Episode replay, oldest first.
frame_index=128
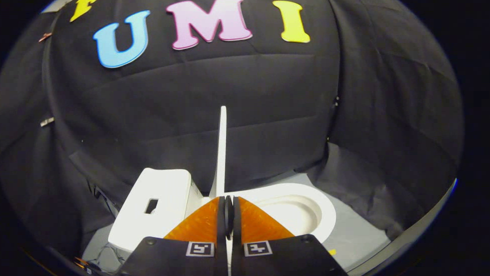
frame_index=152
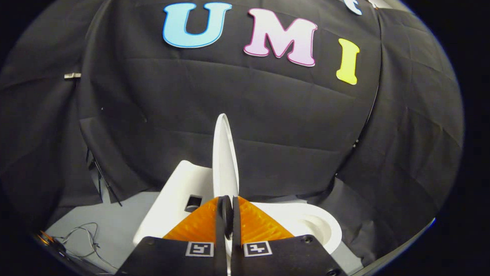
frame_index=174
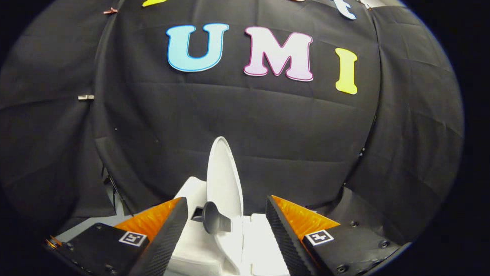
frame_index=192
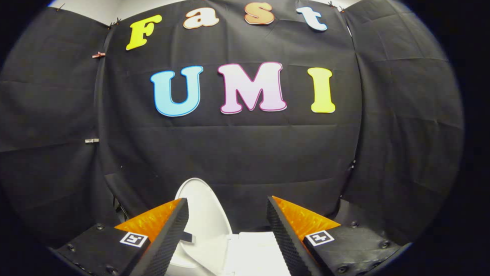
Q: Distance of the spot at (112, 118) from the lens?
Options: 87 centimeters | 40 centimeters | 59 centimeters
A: 87 centimeters
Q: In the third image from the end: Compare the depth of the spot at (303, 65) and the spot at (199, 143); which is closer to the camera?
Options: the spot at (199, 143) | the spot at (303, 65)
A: the spot at (303, 65)
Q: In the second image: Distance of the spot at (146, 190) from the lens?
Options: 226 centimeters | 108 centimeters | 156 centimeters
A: 108 centimeters
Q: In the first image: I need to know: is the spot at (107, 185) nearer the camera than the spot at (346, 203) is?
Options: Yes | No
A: Yes
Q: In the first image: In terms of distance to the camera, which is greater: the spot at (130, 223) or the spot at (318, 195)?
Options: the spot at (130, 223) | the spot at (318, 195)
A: the spot at (318, 195)
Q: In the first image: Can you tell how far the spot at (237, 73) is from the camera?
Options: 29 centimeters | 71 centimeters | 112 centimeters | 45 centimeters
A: 71 centimeters
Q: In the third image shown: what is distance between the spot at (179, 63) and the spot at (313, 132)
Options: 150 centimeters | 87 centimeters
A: 87 centimeters
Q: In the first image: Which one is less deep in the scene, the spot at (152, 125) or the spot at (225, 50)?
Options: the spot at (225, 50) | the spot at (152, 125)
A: the spot at (225, 50)
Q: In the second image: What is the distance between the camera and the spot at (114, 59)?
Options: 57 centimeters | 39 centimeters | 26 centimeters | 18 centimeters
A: 57 centimeters
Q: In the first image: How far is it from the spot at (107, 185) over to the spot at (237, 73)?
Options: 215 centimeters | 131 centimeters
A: 131 centimeters
